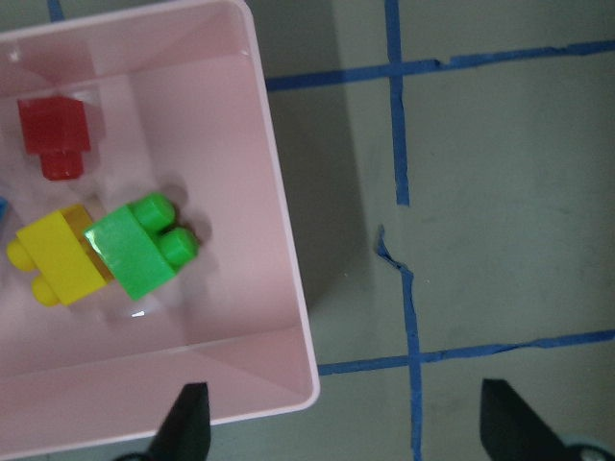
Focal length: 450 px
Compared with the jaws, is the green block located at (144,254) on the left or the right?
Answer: Left
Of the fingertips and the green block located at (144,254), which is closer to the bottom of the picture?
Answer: The fingertips
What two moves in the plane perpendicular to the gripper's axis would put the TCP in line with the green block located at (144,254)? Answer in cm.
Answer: 13.1 centimetres to the left, 2.3 centimetres up
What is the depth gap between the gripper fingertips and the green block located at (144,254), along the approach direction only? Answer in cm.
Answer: ~16.3 centimetres
